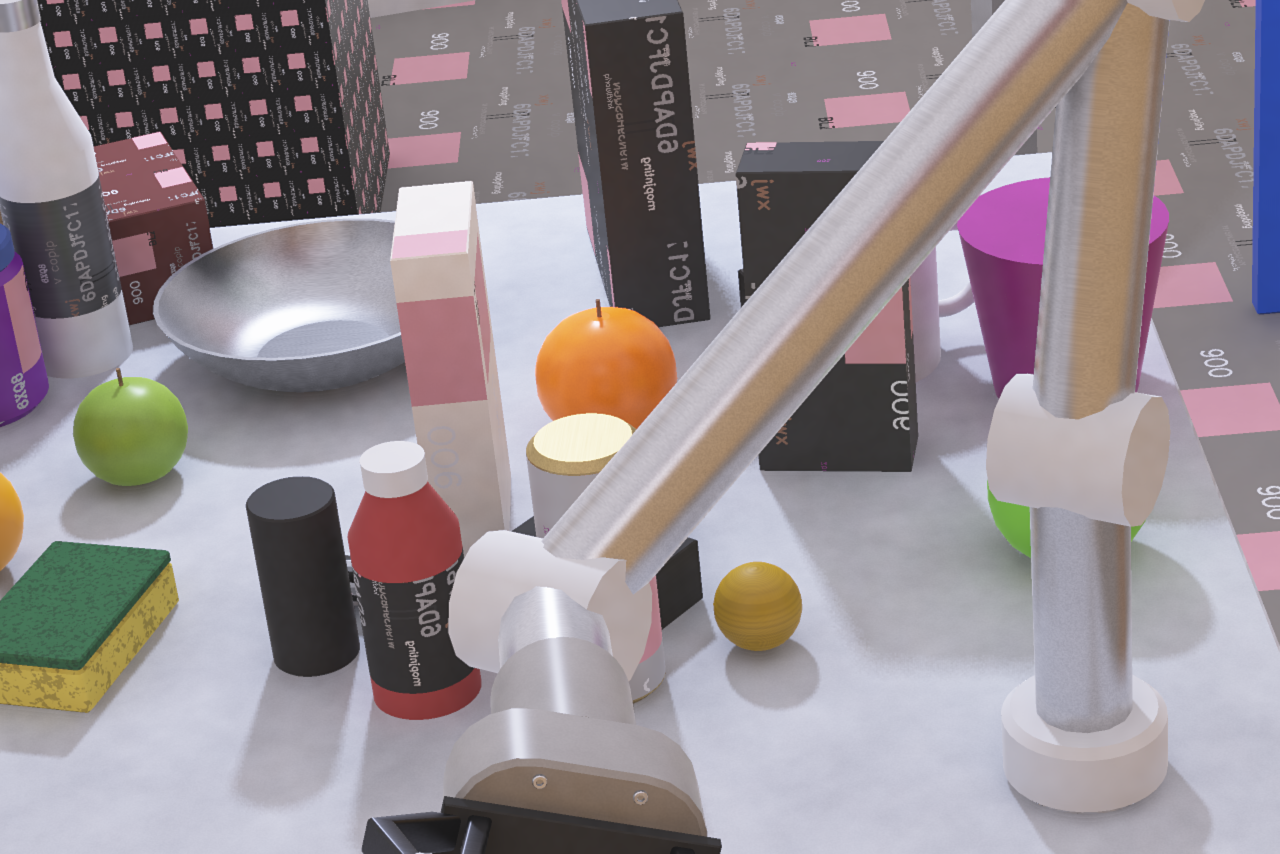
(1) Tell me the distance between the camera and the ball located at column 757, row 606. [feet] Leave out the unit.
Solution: 4.4
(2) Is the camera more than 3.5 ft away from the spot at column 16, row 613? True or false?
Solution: True
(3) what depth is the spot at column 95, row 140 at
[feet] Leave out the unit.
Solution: 12.4
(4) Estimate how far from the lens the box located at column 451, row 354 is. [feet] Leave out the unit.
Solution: 4.6
